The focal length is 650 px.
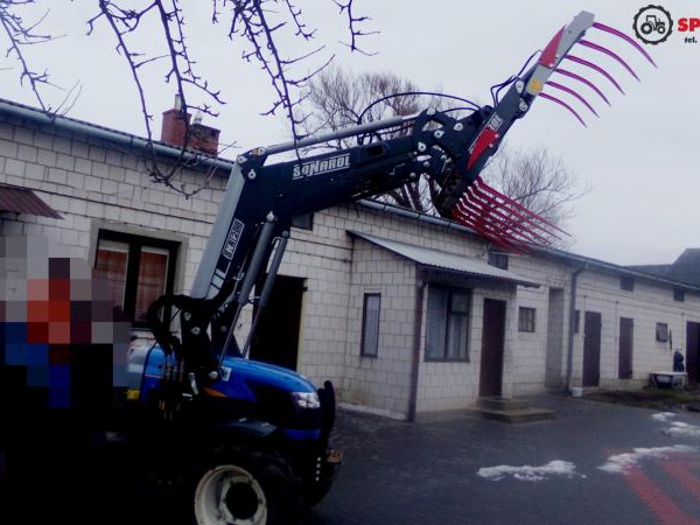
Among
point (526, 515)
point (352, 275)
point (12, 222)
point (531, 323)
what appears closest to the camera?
point (526, 515)

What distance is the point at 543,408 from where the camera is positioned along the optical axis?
47.8ft

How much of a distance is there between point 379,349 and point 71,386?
9.67 metres

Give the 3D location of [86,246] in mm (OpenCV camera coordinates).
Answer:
(-3624, -217, 8860)

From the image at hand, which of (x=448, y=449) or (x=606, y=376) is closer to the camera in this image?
(x=448, y=449)

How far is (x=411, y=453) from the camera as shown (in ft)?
29.3

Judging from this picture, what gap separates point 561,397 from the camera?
17.5 m

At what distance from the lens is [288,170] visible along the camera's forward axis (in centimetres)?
511

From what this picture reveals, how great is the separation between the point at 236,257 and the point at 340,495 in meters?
2.96

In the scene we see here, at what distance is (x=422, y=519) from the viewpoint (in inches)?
238

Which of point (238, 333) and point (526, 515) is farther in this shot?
point (238, 333)

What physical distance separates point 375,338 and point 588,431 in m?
4.23

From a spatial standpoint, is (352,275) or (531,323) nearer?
(352,275)

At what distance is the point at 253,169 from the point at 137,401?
201cm

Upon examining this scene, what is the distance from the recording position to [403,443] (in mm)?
9487

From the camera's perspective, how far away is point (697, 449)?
10.7 meters

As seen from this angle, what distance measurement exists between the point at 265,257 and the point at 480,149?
1898 mm

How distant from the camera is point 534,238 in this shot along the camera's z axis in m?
5.43

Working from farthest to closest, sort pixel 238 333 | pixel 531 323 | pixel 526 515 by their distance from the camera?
pixel 531 323, pixel 238 333, pixel 526 515

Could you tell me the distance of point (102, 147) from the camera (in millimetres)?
9030

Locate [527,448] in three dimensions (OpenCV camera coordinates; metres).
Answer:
(2.67, 2.79, 9.94)

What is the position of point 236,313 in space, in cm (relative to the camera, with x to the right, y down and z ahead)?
(-88, 39, 500)

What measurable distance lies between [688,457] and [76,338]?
9.83 meters
